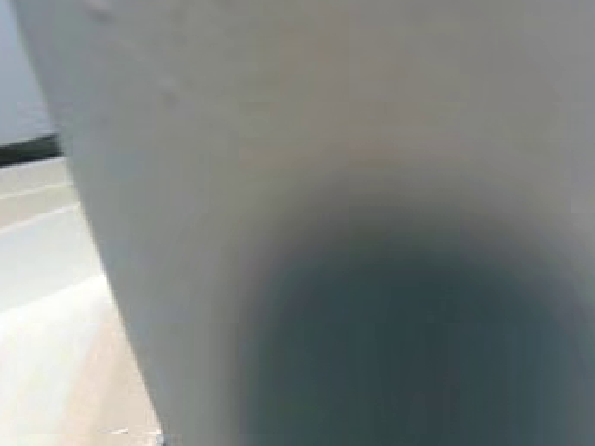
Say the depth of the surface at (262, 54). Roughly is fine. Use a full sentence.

The estimated depth of the surface at (262, 54) from the camera is 5cm.

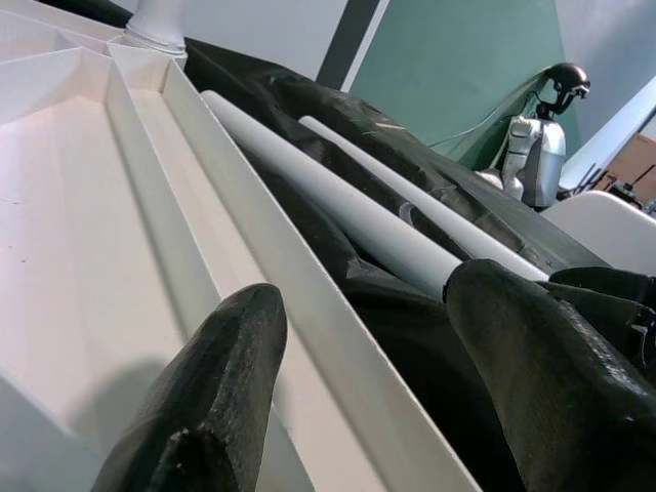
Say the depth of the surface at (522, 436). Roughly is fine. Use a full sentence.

The estimated depth of the surface at (522, 436) from the camera is 7cm.

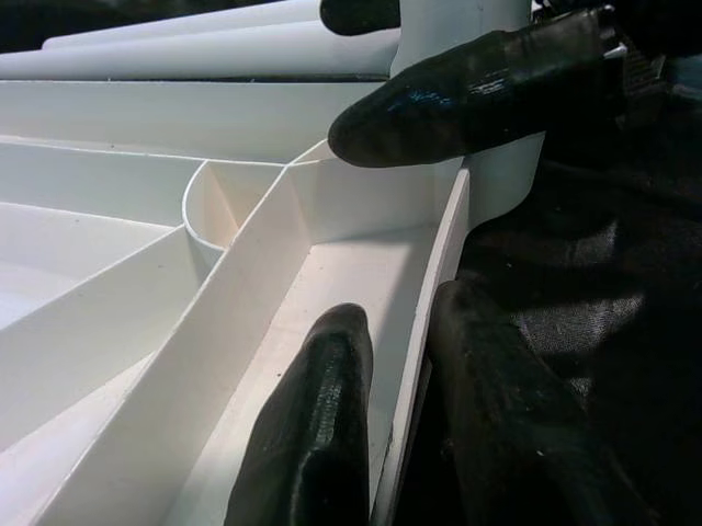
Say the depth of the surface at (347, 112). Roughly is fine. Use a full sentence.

The estimated depth of the surface at (347, 112) from the camera is 14cm.

